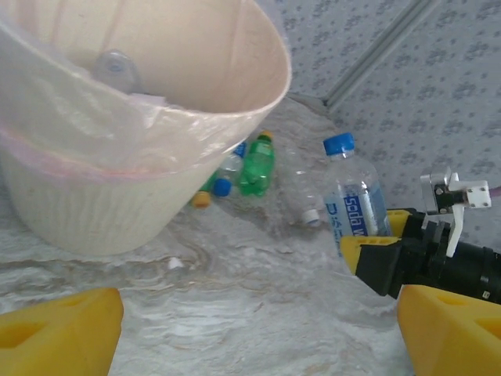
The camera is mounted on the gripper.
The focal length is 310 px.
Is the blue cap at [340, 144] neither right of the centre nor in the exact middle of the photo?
no

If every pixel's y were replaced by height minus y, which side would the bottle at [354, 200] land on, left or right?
right

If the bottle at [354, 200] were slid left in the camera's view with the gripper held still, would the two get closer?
yes

